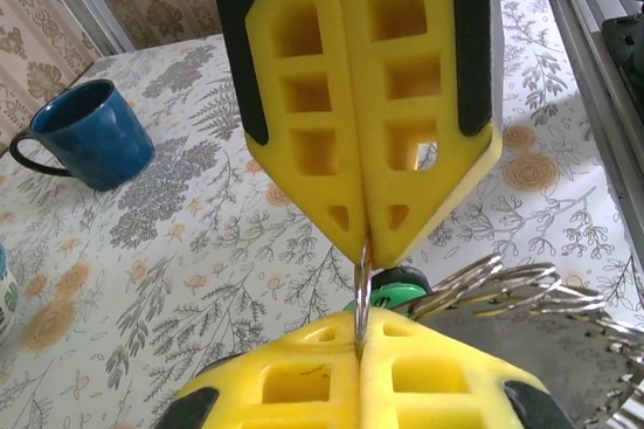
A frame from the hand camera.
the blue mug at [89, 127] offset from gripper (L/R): 10in to the left
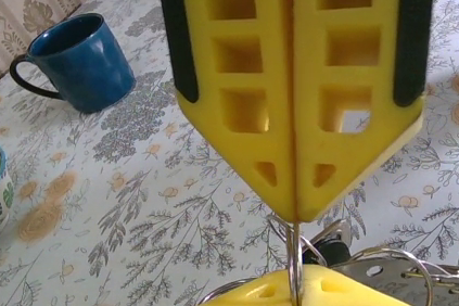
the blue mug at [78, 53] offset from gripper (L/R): 9in to the left
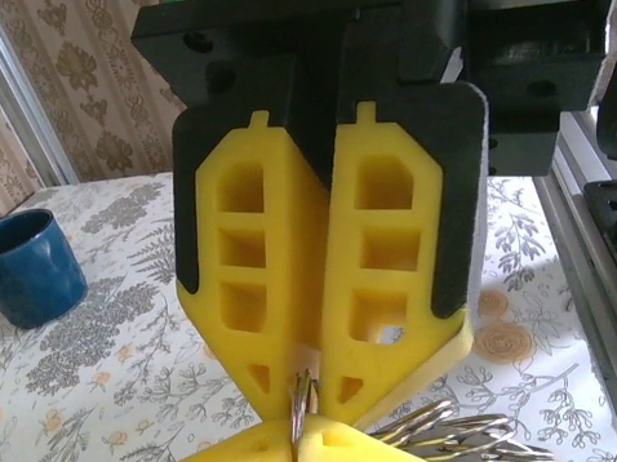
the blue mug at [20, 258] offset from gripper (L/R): 9in to the left
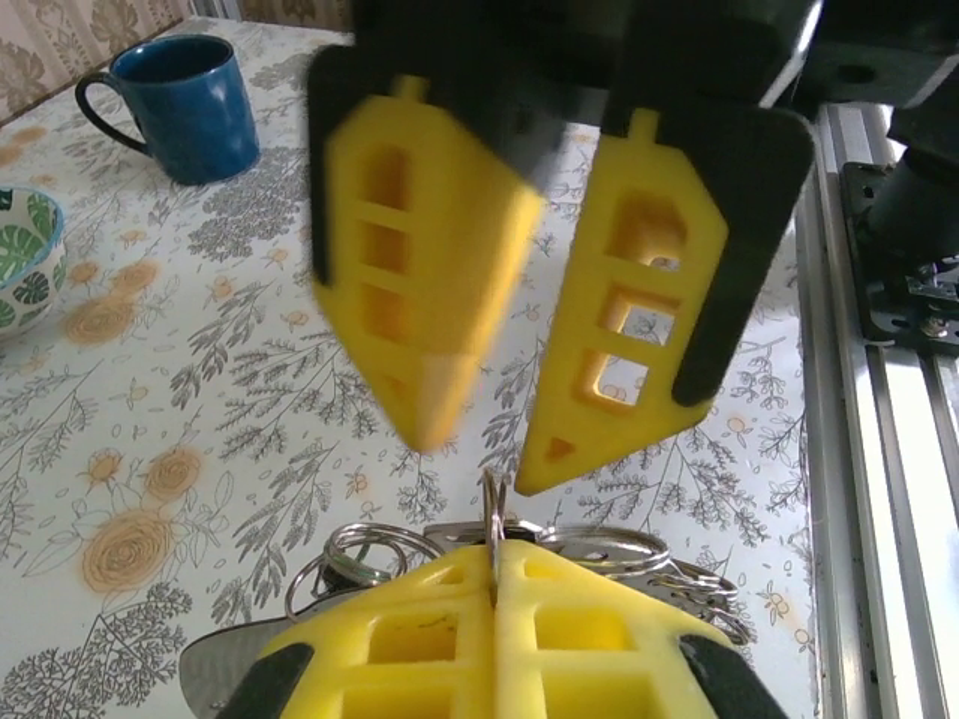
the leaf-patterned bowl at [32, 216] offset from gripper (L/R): 12in to the left
